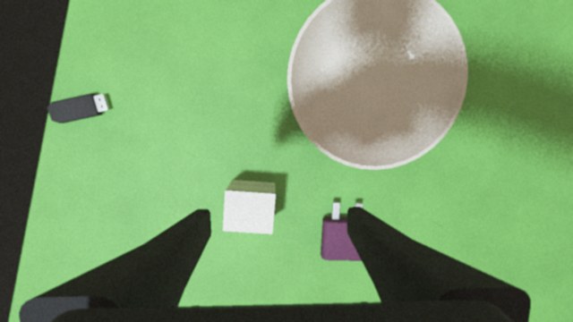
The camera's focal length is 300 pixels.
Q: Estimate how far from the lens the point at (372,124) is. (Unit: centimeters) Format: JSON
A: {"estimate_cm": 29}
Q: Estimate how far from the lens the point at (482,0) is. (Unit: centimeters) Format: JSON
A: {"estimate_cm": 28}
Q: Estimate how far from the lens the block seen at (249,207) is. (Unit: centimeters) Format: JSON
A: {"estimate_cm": 25}
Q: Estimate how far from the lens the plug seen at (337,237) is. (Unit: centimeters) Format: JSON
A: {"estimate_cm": 29}
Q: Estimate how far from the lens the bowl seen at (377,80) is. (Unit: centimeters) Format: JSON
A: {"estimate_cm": 28}
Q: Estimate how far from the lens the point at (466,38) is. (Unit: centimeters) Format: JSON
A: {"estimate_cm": 28}
